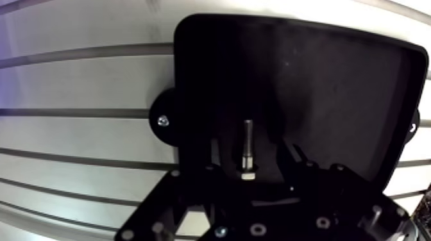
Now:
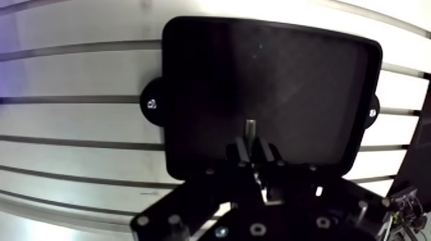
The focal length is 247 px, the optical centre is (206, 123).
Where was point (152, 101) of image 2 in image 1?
[164, 118]
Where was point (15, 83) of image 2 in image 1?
[10, 94]
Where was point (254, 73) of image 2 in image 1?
[286, 83]
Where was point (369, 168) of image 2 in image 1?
[404, 185]
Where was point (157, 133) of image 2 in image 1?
[170, 153]
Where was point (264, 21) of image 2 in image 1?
[299, 20]
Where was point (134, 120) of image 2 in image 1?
[143, 137]
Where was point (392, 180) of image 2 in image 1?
[422, 195]
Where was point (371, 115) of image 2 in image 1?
[411, 130]
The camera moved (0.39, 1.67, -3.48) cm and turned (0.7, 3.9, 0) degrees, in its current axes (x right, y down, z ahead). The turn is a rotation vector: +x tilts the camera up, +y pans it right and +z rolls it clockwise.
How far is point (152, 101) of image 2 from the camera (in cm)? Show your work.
Same point in image 1: (164, 118)
Lens distortion: small
With the camera's turn undone = (164, 118) rotated by (-0.7, -3.9, 0) degrees = (146, 121)
Shift in y = 121 - 101 = 20 px
Pixels from centre = 121 - 123 = -2 px
Depth = (focal length · move down - pixels from centre · move ahead) / shift = (247 · 1.67 - (-2) · (-3.48)) / 20 = (412.49 - 6.96) / 20 = 405.53 / 20 = 20.3 cm
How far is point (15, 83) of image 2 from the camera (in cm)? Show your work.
Same point in image 1: (10, 94)
Lens distortion: too large to triangulate
Estimated depth ≈ 20.5 cm
